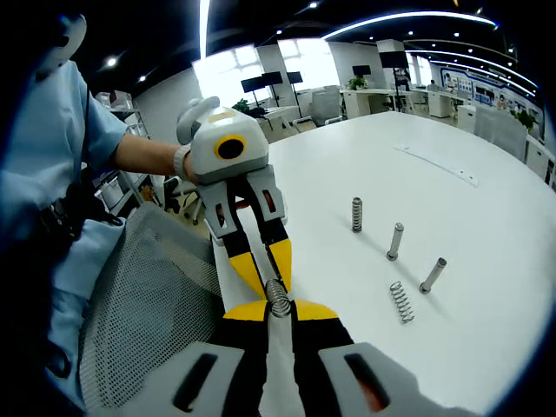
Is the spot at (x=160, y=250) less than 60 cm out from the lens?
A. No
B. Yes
B. Yes
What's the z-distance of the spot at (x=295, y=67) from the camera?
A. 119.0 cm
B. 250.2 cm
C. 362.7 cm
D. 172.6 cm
C. 362.7 cm
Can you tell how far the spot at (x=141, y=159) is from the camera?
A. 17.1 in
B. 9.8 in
B. 9.8 in
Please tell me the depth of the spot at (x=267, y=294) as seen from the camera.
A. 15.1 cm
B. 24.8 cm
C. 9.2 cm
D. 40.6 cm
A. 15.1 cm
